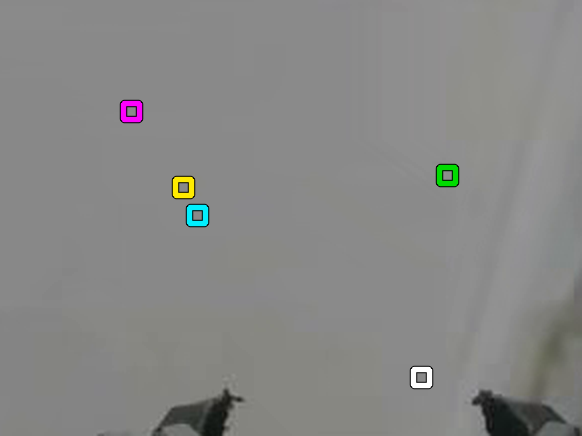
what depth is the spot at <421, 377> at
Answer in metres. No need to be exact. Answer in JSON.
{"estimate_m": 0.56}
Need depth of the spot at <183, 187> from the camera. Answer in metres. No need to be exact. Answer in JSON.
{"estimate_m": 0.54}
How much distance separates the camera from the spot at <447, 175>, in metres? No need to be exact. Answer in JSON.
{"estimate_m": 0.55}
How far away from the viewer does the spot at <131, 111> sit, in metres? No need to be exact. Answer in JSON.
{"estimate_m": 0.54}
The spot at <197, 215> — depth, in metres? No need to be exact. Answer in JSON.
{"estimate_m": 0.55}
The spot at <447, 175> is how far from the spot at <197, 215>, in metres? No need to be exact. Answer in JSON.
{"estimate_m": 0.21}
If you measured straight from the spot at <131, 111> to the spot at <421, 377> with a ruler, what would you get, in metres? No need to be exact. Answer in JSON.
{"estimate_m": 0.33}
